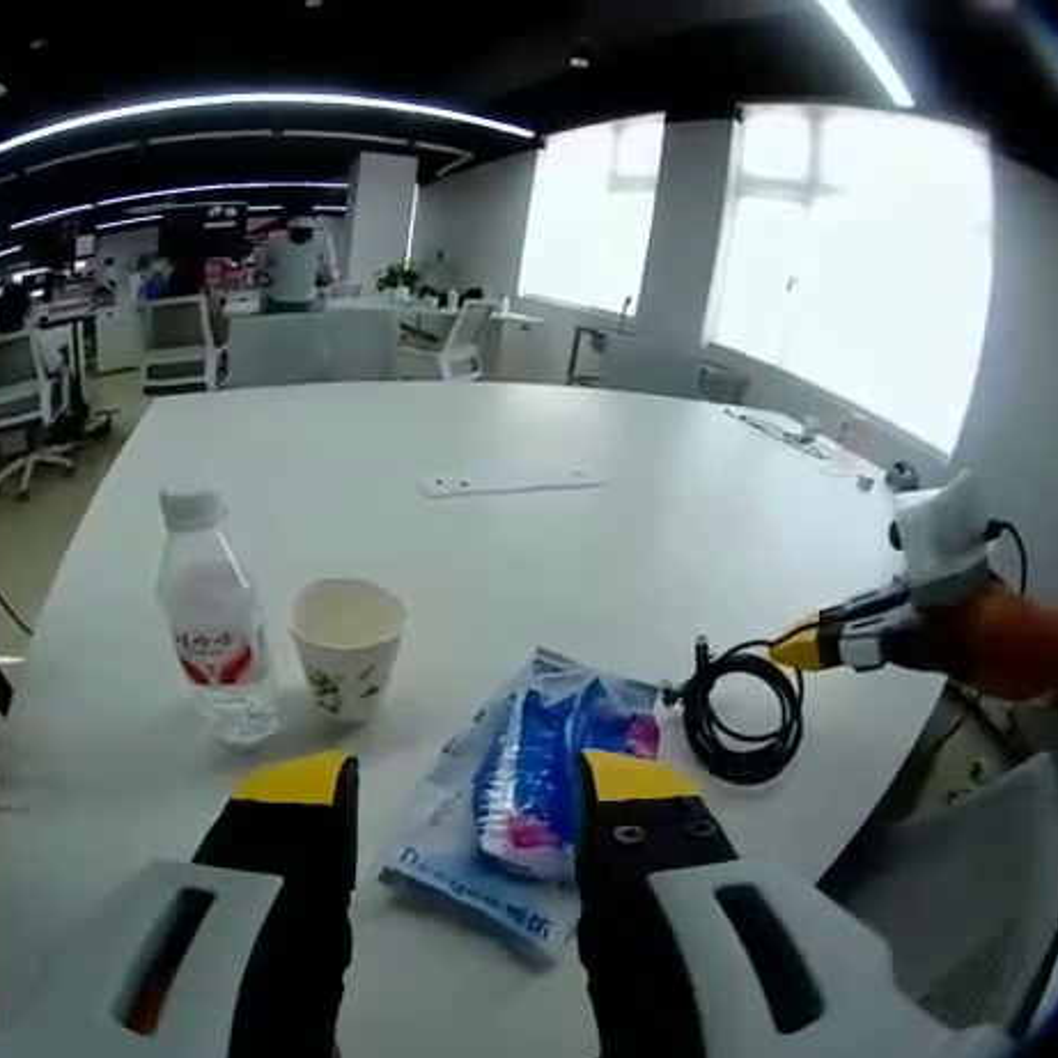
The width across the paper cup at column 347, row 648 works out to 5.9 centimetres.
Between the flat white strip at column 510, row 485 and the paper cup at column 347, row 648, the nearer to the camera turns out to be the paper cup.
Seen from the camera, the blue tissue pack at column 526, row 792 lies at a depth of 25.4 centimetres.
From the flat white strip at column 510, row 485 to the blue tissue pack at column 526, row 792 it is 47.0 centimetres.
